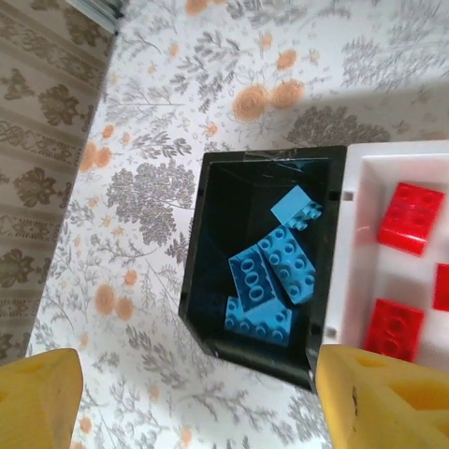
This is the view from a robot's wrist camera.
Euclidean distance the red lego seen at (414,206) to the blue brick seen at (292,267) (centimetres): 10.3
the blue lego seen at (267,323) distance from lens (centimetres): 31.6
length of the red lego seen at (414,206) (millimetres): 48
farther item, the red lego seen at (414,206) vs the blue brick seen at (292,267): blue brick
